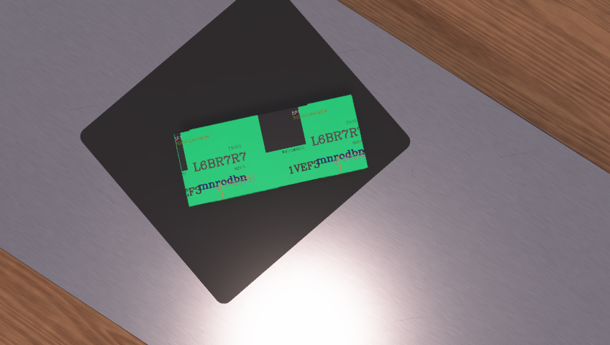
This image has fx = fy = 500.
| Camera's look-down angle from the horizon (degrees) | 88 |
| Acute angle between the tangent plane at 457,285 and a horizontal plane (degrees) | 0 |
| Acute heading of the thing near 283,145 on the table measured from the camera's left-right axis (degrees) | 12 |
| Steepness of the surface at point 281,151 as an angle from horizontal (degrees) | 0 |
